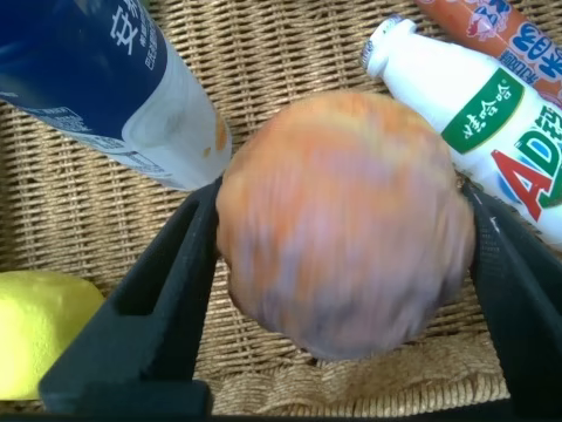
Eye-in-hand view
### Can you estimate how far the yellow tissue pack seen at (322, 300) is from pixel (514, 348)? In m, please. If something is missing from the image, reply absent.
absent

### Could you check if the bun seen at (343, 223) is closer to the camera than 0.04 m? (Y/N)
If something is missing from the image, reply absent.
N

